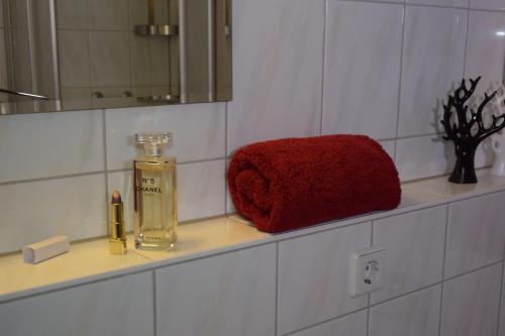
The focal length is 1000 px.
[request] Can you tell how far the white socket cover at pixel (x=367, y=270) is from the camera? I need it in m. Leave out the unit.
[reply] 1.59
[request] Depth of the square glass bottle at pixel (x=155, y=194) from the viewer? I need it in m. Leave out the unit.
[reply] 1.40
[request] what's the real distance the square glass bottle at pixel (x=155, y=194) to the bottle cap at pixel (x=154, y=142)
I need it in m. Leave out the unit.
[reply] 0.07
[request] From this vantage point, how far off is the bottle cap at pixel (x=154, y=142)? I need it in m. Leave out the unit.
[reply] 1.40
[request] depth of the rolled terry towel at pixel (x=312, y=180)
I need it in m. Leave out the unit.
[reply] 1.46
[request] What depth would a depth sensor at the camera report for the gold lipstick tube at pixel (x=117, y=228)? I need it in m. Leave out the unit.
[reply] 1.37
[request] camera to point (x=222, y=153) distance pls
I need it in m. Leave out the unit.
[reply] 1.53
